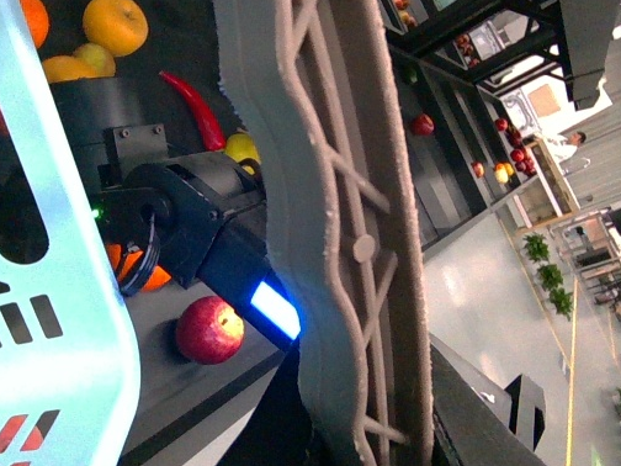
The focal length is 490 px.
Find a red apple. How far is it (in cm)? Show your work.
Pixel: (210, 331)
Edge pixels: (186, 309), (232, 355)
Span in pixels = √((232 − 186)² + (355 − 309)²) = 65 px
Actual span ≈ 7.5 cm
Distance from the camera = focal length × actual span ÷ span in pixels = 490 × 7.5 ÷ 65 = 56.5 cm
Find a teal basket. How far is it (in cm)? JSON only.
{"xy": [27, 360], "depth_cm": 23.4}
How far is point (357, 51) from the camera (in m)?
0.065
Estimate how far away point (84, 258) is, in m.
0.221
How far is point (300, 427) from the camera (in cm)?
6.5
